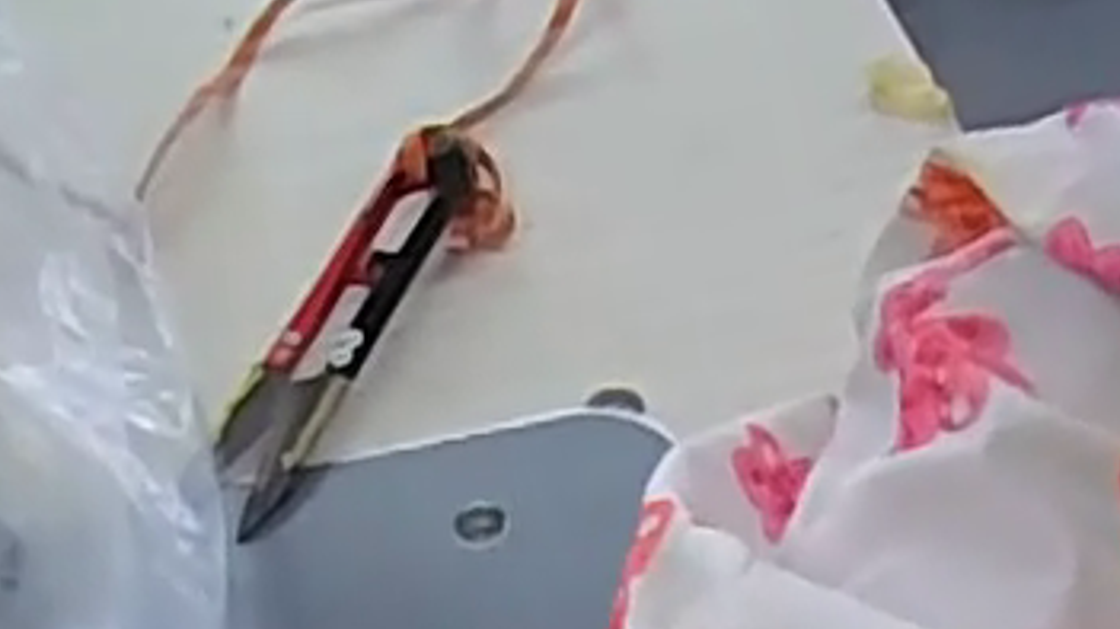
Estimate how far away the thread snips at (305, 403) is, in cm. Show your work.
Edges: (464, 140), (231, 516)
Real size ≈ 8.9 cm
Size in the image = √((464 - 231)² + (516 - 140)²) = 442 px
Focal length ≈ 1960 px
Depth = focal length × real size / size in the image = 1960 × 8.9 / 442 = 39.5 cm
